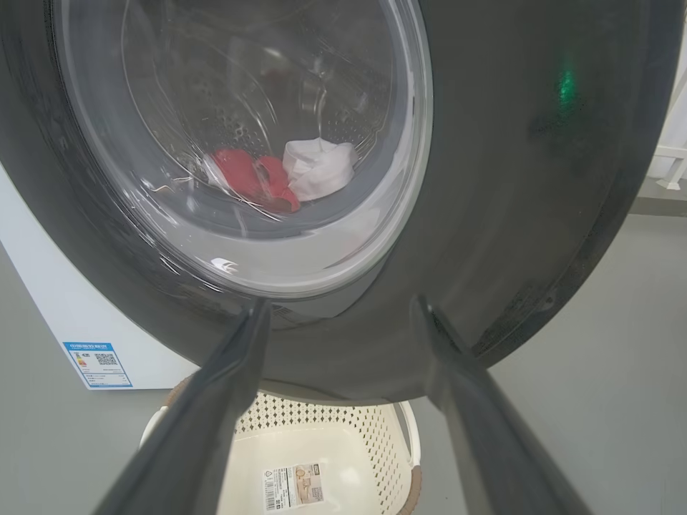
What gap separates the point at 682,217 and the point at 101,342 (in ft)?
5.643

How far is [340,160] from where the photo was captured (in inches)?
16.59

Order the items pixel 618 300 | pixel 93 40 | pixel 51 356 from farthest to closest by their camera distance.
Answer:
1. pixel 618 300
2. pixel 51 356
3. pixel 93 40

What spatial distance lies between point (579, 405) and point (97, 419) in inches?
30.69

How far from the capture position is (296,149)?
42.3 centimetres

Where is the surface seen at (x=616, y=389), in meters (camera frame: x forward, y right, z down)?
(0.628, 0.492, 0.239)

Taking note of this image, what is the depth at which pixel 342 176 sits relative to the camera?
42.5cm

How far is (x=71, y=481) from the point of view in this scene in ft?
1.479

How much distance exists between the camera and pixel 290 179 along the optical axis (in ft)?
1.440

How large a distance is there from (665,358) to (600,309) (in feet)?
0.492

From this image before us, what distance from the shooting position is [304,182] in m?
0.438

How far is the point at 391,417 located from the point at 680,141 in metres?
1.590

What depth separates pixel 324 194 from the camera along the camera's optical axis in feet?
1.429

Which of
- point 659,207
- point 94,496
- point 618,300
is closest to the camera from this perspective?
point 94,496

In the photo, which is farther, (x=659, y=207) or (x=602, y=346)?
(x=659, y=207)

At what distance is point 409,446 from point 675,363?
661mm

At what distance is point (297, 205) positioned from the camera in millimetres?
439

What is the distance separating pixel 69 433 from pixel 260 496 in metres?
0.306

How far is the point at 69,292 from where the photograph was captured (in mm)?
417

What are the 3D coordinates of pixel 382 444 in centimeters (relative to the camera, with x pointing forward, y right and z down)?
(46.0, 5.0, 24.4)

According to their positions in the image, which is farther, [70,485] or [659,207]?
[659,207]

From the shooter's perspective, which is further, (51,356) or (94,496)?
(51,356)

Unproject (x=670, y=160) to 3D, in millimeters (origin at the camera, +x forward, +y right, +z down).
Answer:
(1278, 1232, -365)
